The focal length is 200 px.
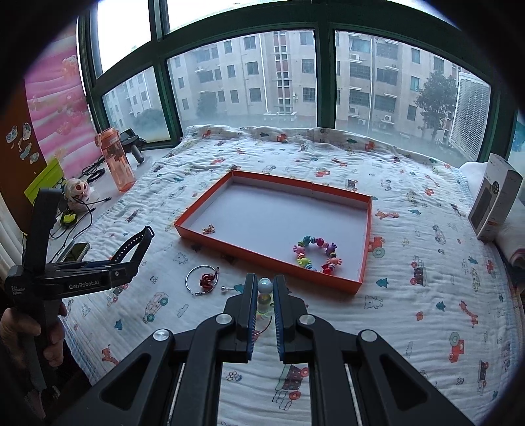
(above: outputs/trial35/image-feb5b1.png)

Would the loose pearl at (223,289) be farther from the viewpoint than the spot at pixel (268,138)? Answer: nope
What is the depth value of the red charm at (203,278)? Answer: 10.2 inches or so.
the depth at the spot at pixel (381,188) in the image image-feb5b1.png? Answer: Close to 15.5 inches.
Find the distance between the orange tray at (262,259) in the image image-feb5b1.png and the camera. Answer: It's about 10.4 inches away.
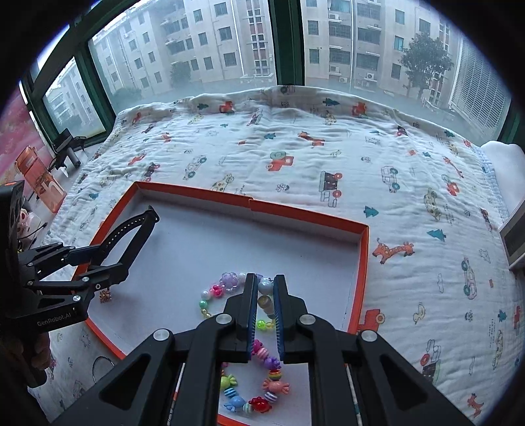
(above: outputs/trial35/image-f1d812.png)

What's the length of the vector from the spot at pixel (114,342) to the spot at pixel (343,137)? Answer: 16.9 inches or so.
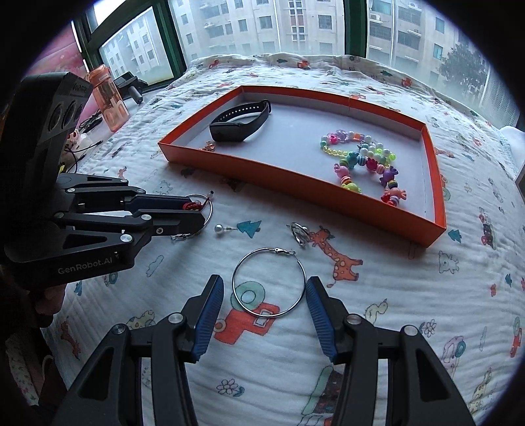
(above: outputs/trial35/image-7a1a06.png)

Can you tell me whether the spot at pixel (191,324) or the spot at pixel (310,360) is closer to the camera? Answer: The spot at pixel (191,324) sits closer.
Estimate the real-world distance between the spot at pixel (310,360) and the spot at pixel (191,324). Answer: Estimated: 3.0 inches.
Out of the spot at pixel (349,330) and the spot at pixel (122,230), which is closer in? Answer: the spot at pixel (349,330)
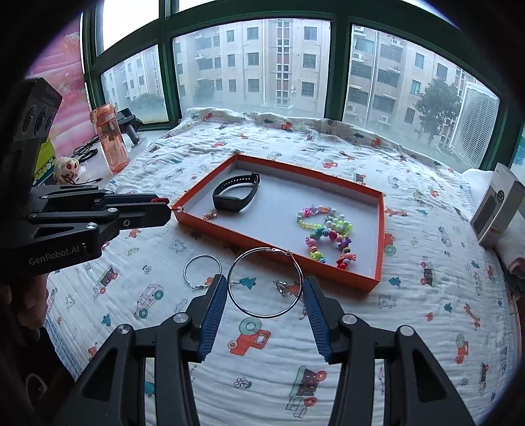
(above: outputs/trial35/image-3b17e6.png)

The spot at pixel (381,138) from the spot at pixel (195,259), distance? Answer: About 23.4 inches.
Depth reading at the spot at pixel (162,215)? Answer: 5.6 inches, roughly.
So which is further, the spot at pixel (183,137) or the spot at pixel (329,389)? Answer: That's the spot at pixel (183,137).
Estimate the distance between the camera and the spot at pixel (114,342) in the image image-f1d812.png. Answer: 5.7 inches, roughly.
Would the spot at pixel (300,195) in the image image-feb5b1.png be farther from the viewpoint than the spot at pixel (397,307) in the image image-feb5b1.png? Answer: yep
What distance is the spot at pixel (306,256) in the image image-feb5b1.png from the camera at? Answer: The spot at pixel (306,256) in the image image-feb5b1.png sits about 11.3 inches away.
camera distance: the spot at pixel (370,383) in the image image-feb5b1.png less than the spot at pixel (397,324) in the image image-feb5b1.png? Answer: yep
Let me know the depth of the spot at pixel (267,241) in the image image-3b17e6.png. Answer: Maybe 10.9 inches.
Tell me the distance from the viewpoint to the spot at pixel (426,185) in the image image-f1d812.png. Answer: Looks like 8.6 inches.
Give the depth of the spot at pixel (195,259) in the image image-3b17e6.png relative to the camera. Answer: Close to 10.1 inches.
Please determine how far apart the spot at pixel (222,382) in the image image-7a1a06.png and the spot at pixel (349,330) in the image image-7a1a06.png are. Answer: Somewhere around 3.3 inches.
